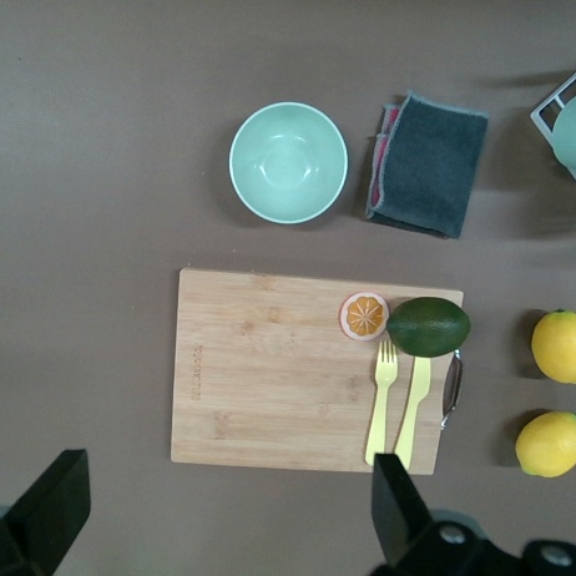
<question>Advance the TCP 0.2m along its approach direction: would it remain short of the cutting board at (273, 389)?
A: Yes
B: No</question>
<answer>A</answer>
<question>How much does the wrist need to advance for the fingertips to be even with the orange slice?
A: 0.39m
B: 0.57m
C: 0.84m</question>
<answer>A</answer>
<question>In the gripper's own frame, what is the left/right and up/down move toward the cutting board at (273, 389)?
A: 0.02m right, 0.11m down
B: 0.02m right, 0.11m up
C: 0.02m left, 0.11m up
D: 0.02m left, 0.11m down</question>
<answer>A</answer>
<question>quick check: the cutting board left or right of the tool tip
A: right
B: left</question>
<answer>A</answer>
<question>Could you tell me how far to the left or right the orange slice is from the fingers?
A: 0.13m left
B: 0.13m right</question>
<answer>B</answer>
